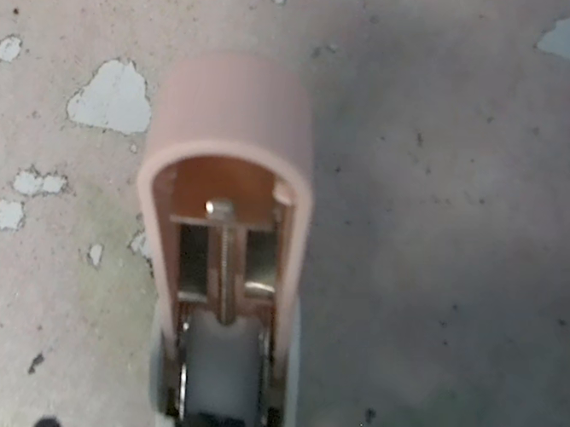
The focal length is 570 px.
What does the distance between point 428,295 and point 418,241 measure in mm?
10

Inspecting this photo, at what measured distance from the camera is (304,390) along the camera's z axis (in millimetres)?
137

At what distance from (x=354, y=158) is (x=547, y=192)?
0.037 meters

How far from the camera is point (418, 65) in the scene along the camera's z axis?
0.139 m

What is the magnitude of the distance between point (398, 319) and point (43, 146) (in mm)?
88

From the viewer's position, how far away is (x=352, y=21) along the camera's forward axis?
5.46 inches

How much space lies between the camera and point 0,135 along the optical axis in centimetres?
13.4

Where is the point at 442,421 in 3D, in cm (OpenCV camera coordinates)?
(2.9, 3.8, 13.9)

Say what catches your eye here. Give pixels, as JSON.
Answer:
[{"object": "pink stapler", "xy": [225, 131]}]

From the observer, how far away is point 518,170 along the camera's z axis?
0.460 ft

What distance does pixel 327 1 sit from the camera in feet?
0.454

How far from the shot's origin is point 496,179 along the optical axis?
140 millimetres

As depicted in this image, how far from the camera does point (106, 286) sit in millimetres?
135

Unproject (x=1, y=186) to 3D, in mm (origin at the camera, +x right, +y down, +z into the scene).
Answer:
(-70, -5, 134)

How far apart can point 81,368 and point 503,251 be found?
9.4 cm
